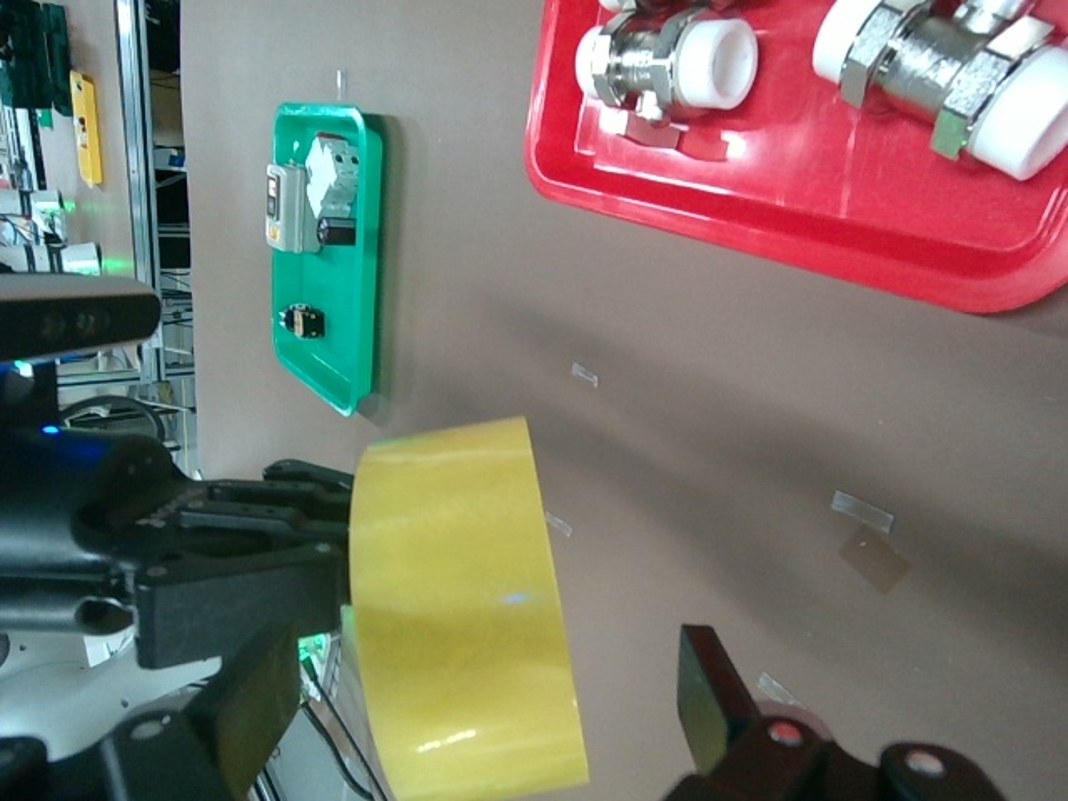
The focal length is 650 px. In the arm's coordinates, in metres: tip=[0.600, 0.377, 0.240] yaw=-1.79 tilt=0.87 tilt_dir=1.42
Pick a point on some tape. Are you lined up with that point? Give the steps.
Tape: pixel (461, 584)
Going straight down, the gripper lands at: (889, 463)
Offset right in the picture ≈ -0.026 m
Offset up in the picture ≈ 0.003 m
Picture right, in the arm's axes = (cos(yaw), sin(yaw)) = (cos(-1.79), sin(-1.79)) = (-0.217, -0.976)
Picture up, in the arm's axes = (-sin(yaw), cos(yaw)) = (0.976, -0.217)
Move = offset right * picture right + offset up * picture up = -0.026 * (-0.217, -0.976) + 0.003 * (0.976, -0.217) = (0.009, 0.025) m
Target = tip + move = (0.600, 0.377) + (0.009, 0.025) = (0.609, 0.402) m
Distance to move = sqrt(0.009^2 + 0.025^2) = 0.027 m
Lined up (within 0.02 m)? 0.027 >= 0.02, so no
